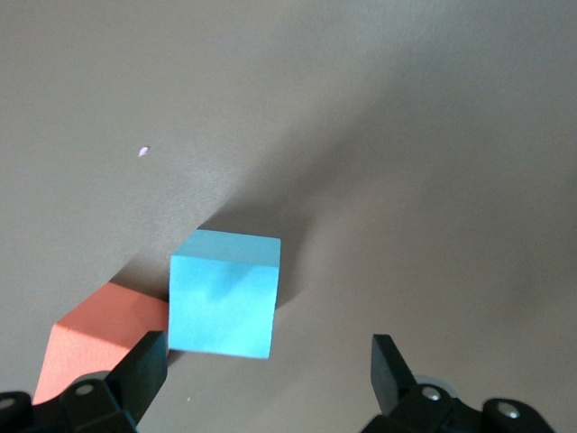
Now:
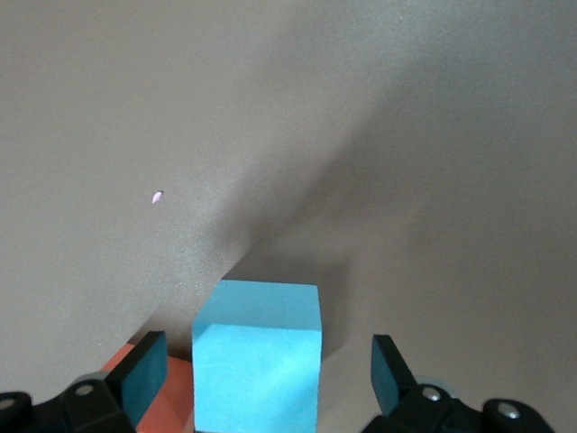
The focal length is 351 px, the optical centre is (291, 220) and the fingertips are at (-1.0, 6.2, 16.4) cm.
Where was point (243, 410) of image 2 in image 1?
[210, 332]
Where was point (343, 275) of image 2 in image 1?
[306, 232]
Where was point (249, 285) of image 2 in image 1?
[221, 235]
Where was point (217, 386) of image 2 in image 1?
[189, 311]
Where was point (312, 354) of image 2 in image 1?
[270, 288]
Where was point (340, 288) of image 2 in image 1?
[301, 242]
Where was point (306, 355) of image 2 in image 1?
[265, 288]
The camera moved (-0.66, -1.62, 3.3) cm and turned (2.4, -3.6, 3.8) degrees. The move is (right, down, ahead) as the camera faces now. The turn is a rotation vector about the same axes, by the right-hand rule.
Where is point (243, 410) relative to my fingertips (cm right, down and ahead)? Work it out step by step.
Same point in image 1: (210, 332)
Lens distortion: small
Without the rotation = (210, 332) rotated by (-2.4, 3.6, -3.8) degrees = (240, 351)
Parallax in y = 351 - 410 = -59 px
Pixels from centre = 351 - 220 = 131 px
Depth = (focal length * move down - pixels from centre * move ahead) / parallax = (351 * (-1.62) - 131 * 3.3) / (-59) = (-568.62 - 432.3) / (-59) = -1000.92 / (-59) = 17.0 cm
Right of the camera ~ -2.3 cm
Down from the camera ~ 9.4 cm
Offset = (right, down, depth) - fingertips = (-2.3, 9.4, 17.0) - (-1.0, 6.2, 16.4) = (-1.3, 3.2, 0.6) cm
Would closing now pinch that exact spot? no
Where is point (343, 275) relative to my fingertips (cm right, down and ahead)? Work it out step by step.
Same point in image 1: (306, 232)
Lens distortion: small
Without the rotation = (306, 232) rotated by (-2.4, 3.6, -3.8) degrees = (329, 245)
Parallax in y = 245 - 275 = -30 px
Pixels from centre = 245 - 220 = 25 px
Depth = (focal length * move down - pixels from centre * move ahead) / parallax = (351 * (-1.62) - 25 * 3.3) / (-30) = (-568.62 - 82.5) / (-30) = -651.12 / (-30) = 21.7 cm
Right of the camera = (x - centre x) * depth / focal length = (343 - 291) * 21.7 / 351 = 3.2 cm
Down from the camera = (y - centre y) * depth / focal length = (275 - 220) * 21.7 / 351 = 3.4 cm
Offset = (right, down, depth) - fingertips = (3.2, 3.4, 21.7) - (-1.0, 6.2, 16.4) = (4.2, -2.8, 5.3) cm
Would closing now pinch that exact spot? no
